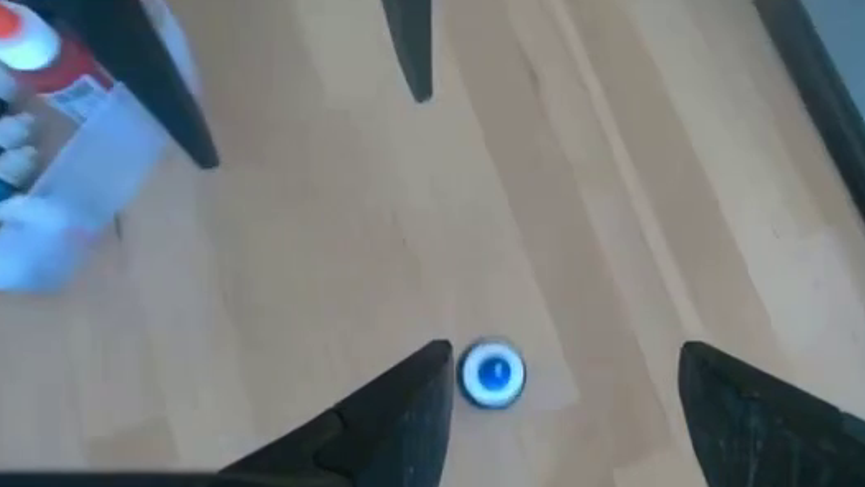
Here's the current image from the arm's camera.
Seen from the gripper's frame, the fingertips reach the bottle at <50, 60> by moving 0.235 meters to the left, 0.068 meters up and 0.185 meters forward.
